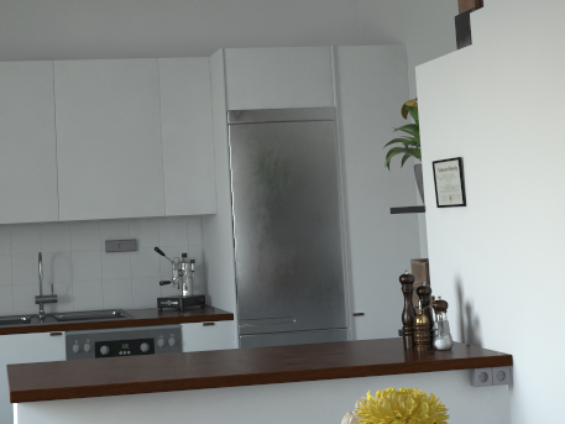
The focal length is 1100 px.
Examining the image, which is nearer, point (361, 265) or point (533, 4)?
point (533, 4)

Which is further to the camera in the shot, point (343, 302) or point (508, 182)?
point (343, 302)

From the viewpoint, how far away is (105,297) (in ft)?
21.5

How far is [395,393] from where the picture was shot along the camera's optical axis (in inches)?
65.3

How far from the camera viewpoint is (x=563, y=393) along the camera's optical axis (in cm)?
355

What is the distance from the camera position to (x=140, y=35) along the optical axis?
6.63 metres

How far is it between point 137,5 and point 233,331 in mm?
2109

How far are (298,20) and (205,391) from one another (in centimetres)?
375

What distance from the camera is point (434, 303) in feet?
13.4

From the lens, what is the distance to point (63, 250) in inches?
255

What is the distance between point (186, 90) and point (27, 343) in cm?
167

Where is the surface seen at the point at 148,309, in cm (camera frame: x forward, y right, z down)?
(648, -79, 57)

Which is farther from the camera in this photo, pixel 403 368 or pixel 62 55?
pixel 62 55

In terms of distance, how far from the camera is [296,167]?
6.06 metres

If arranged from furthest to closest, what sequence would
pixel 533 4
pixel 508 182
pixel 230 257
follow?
pixel 230 257 > pixel 508 182 > pixel 533 4

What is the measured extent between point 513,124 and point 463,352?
2.70ft

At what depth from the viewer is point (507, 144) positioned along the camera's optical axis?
12.4 ft

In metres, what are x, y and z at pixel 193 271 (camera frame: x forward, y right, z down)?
(6.50, -0.53, 0.35)

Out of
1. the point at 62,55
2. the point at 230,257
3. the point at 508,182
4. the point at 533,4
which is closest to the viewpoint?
the point at 533,4

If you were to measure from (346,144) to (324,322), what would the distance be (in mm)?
988

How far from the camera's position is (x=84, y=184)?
6.07 metres

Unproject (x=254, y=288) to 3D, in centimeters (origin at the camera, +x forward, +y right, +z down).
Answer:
(599, -16, 41)

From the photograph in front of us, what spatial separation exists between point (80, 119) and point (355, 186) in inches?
62.2
